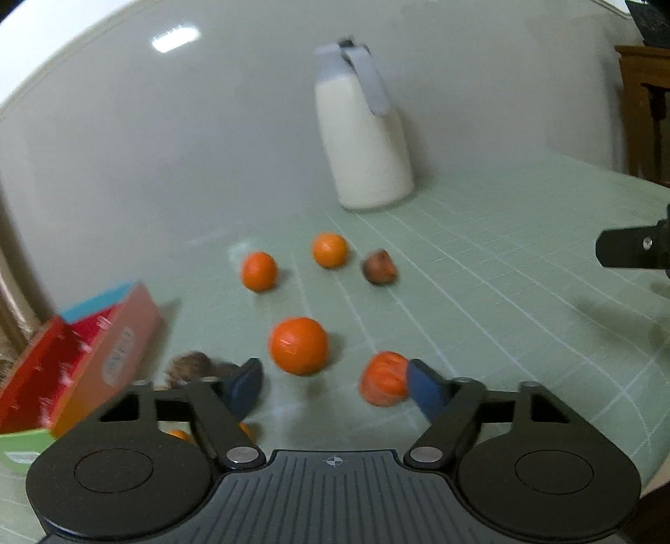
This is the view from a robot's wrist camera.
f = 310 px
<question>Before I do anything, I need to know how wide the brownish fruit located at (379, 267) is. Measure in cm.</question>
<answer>around 2.9 cm</answer>
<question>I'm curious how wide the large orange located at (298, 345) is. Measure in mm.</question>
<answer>around 39 mm</answer>
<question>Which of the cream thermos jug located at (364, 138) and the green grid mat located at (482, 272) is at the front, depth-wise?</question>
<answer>the green grid mat</answer>
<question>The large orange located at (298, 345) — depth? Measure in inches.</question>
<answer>around 7.4 in</answer>
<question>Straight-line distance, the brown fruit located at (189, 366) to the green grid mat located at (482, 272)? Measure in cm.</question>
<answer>around 25.0 cm</answer>
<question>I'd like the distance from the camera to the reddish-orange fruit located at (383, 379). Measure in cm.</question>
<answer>around 16.0 cm</answer>
